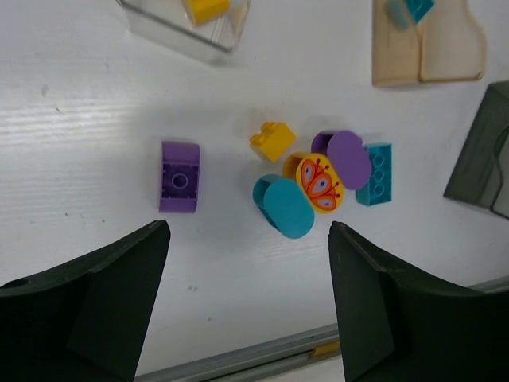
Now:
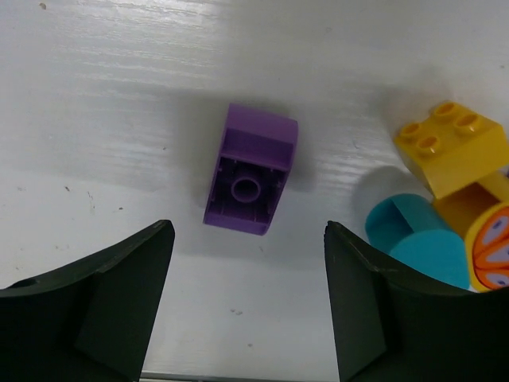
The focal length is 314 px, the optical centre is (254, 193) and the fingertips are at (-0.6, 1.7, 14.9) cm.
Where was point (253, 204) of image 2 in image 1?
[185, 189]
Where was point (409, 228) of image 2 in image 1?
[269, 184]
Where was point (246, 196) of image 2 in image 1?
[181, 184]
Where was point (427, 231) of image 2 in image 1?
[276, 181]
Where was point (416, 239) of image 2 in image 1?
[272, 188]
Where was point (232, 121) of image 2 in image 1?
[165, 146]
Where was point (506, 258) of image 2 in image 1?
[321, 188]
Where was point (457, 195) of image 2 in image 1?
[286, 162]
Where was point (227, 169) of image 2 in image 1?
[167, 170]
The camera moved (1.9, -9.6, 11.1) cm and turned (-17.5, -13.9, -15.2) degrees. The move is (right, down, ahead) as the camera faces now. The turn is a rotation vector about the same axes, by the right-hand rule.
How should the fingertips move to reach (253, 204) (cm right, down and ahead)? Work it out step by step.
Same point in image 1: (185, 189)
Lens distortion: small
Without the rotation = (185, 189) rotated by (17.5, 13.9, 15.2) degrees = (277, 83)
Disparity in y = 83 - 204 = -121 px
Pixels from centre = 83 - 193 = -110 px
Depth = (focal length × move down - pixels from centre × move ahead) / disparity = (314 × (-9.6) - (-110) × 11.1) / (-121) = (-3014.4 - (-1221)) / (-121) = -1793.4 / (-121) = 14.8 cm
Right of the camera = (x - centre x) × depth / focal length = (253 - 254) × 14.8 / 314 = 0.0 cm
Down from the camera = (y - centre y) × depth / focal length = (204 - 193) × 14.8 / 314 = 0.5 cm
From the fingertips = (right, down, depth) - fingertips = (0.0, 0.5, 14.8) - (-0.6, 1.7, 14.9) = (0.6, -1.2, -0.1) cm
Would closing now pinch that exact spot? maybe
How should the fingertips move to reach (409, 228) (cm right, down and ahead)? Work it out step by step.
Same point in image 1: (269, 184)
Lens distortion: small
Without the rotation = (269, 184) rotated by (17.5, 13.9, 15.2) degrees = (366, 98)
Disparity in y = 98 - 228 = -130 px
Pixels from centre = 98 - 193 = -95 px
Depth = (focal length × move down - pixels from centre × move ahead) / disparity = (314 × (-9.6) - (-95) × 11.1) / (-130) = (-3014.4 - (-1054.5)) / (-130) = -1959.9 / (-130) = 15.1 cm
Right of the camera = (x - centre x) × depth / focal length = (409 - 254) × 15.1 / 314 = 7.5 cm
Down from the camera = (y - centre y) × depth / focal length = (228 - 193) × 15.1 / 314 = 1.7 cm
From the fingertips = (right, down, depth) - fingertips = (7.5, 1.7, 15.1) - (-0.6, 1.7, 14.9) = (8.1, 0.0, 0.2) cm
Would closing now pinch that exact spot? no
